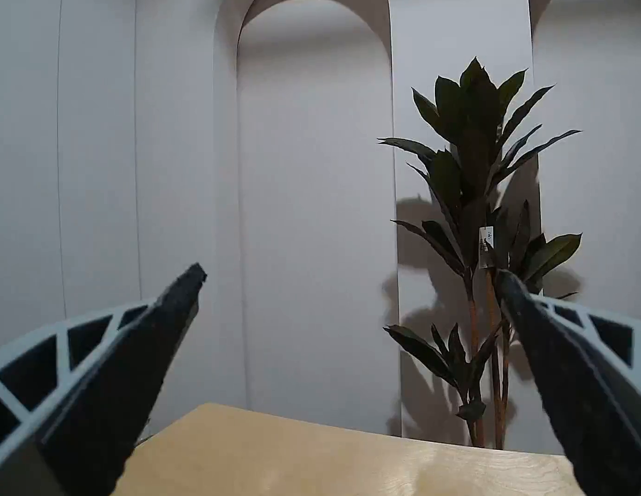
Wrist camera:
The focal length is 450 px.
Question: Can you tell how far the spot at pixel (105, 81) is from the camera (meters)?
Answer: Approx. 1.85m.

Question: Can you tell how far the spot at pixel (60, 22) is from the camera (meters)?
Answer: Approx. 1.61m.

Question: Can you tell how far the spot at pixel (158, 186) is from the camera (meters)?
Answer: Approx. 2.02m.

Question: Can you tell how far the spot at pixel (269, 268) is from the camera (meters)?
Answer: Approx. 2.07m.

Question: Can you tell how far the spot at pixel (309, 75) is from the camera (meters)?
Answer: Approx. 1.87m.

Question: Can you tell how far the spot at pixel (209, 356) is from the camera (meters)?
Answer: Approx. 2.05m.

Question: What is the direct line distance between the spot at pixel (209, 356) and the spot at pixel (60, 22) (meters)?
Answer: Approx. 1.51m.

